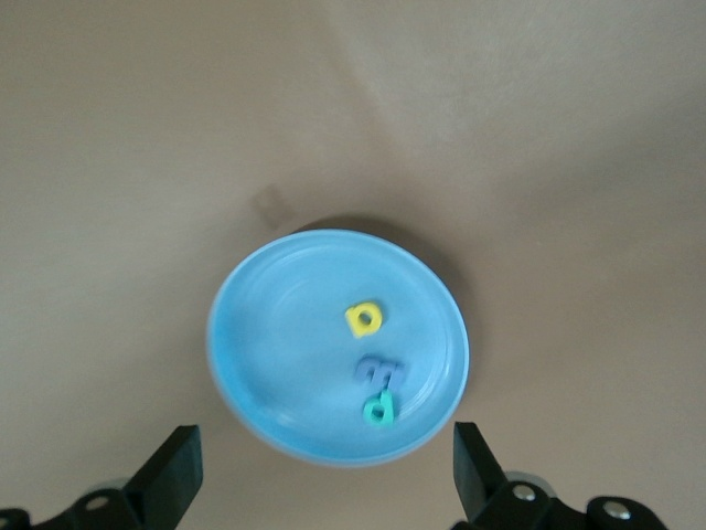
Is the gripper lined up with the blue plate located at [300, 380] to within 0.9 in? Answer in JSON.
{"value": false}
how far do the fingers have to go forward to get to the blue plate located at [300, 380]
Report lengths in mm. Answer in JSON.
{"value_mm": 186}
